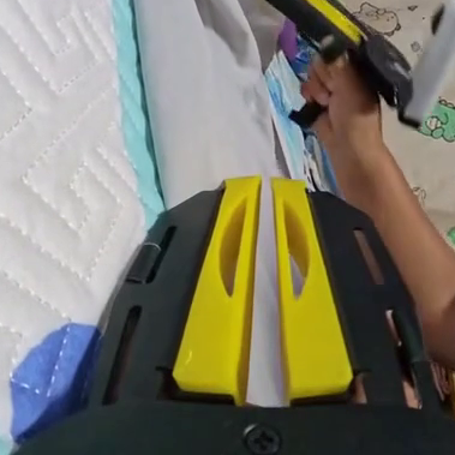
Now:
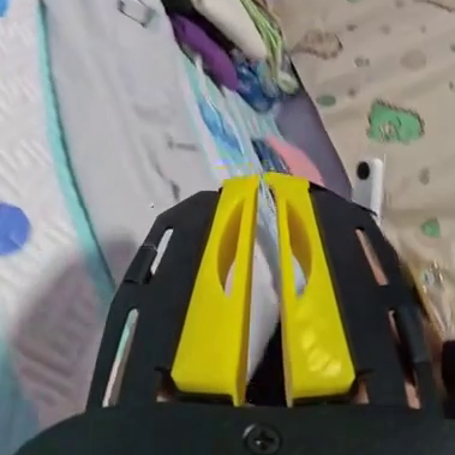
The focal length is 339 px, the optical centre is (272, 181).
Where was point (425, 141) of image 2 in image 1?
out of view
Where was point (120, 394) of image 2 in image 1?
on the gripper
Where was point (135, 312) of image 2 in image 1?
on the gripper
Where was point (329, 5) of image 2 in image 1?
out of view
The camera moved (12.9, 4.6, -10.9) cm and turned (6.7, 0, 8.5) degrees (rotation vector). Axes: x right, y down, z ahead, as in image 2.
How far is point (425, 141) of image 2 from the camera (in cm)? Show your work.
Same point in image 1: out of view, so can't triangulate
Depth by eye ≈ 138.8 cm
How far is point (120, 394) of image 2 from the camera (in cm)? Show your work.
Same point in image 1: it moves with the camera, so can't triangulate
Depth by eye ≈ 5.8 cm
